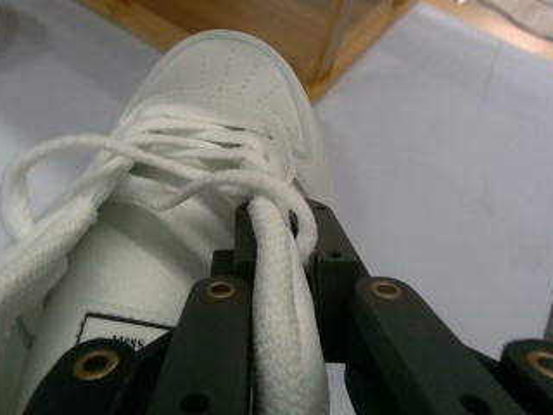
From this vantage point, how far off is the thick textile collar seen at (x=275, y=319), in cm? Digits only. 6.7
Which of the spot at pixel (x=85, y=263) and the spot at pixel (x=111, y=391) is the camera farther from? spot at pixel (x=85, y=263)
Nearer to camera: the spot at pixel (x=156, y=127), or the spot at pixel (x=296, y=125)? spot at pixel (x=156, y=127)
In this picture, how far from the camera is the spot at pixel (x=2, y=363), in cm? Digits only. 7.9
depth of the spot at pixel (x=458, y=206)
Measure in cm. Digits only. 22.9
What's the length of the vector from the thick textile collar seen at (x=275, y=319) to the spot at pixel (x=458, y=206), in cm? Digits only. 19.6
Let me know the depth of the spot at pixel (x=358, y=56). Measure in cm. Digits only. 28.3
